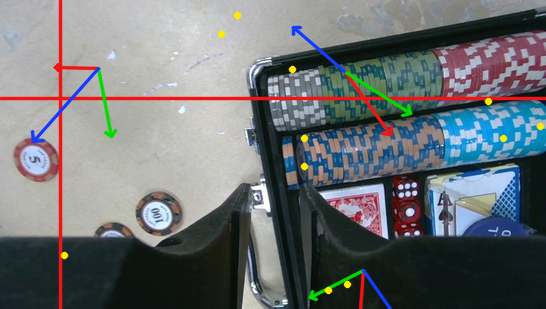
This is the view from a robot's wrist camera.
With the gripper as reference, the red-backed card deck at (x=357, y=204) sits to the right.
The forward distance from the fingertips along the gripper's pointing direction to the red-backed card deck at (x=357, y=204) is 1.0 inches.
